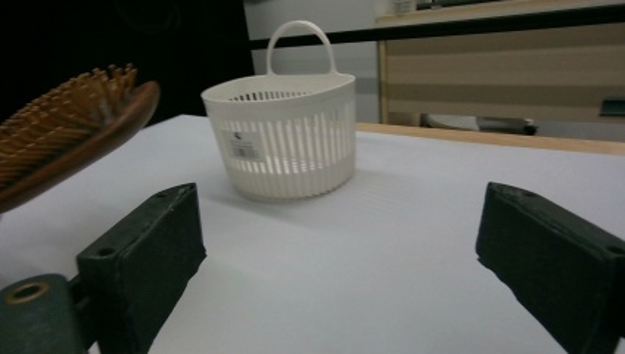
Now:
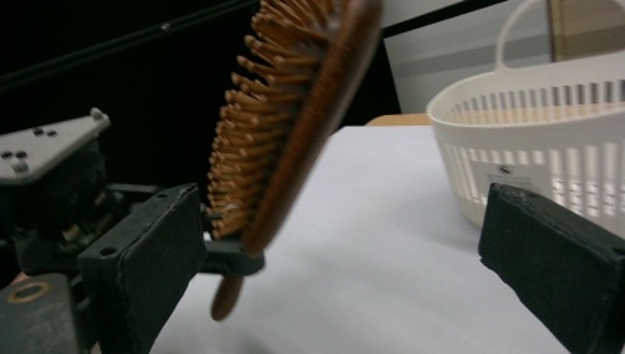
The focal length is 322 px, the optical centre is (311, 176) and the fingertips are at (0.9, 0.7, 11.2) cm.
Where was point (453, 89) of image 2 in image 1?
[236, 82]
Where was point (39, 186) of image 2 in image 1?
out of view
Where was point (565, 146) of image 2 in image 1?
[266, 120]
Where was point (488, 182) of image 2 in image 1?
[232, 146]
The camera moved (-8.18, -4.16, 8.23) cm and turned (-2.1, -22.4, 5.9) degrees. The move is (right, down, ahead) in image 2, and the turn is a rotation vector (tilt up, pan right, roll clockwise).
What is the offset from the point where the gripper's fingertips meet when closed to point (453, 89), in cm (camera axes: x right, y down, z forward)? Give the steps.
In image 1: (236, 82)
Lens distortion: small
Without the rotation = (236, 82) rotated by (2.1, 22.4, -5.9) degrees = (353, 73)
Parallax in x = 353 - 453 = -100 px
Pixels from centre = 353 - 311 = 42 px
Depth = (focal length × move right - pixels from centre × move ahead) / parallax = (322 × (-8.18) - 42 × 8.23) / (-100) = (-2633.96 - 345.66) / (-100) = -2979.62 / (-100) = 29.8 cm
Right of the camera ≈ 13.2 cm
Down from the camera ≈ -8.2 cm
Offset = (right, down, depth) - fingertips = (13.2, -8.2, 29.8) - (0.9, 0.7, 11.2) = (12.3, -8.9, 18.6) cm
Would closing now pinch that exact spot? no
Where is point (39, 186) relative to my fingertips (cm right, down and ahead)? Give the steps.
In image 1: out of view, so can't triangulate
Depth ≈ 15.9 cm
Right of the camera ≈ -13.6 cm
Down from the camera ≈ 0.5 cm
Offset = (right, down, depth) - fingertips = (-13.6, 0.5, 15.9) - (0.9, 0.7, 11.2) = (-14.5, -0.2, 4.7) cm
Would closing now pinch that exact spot? no
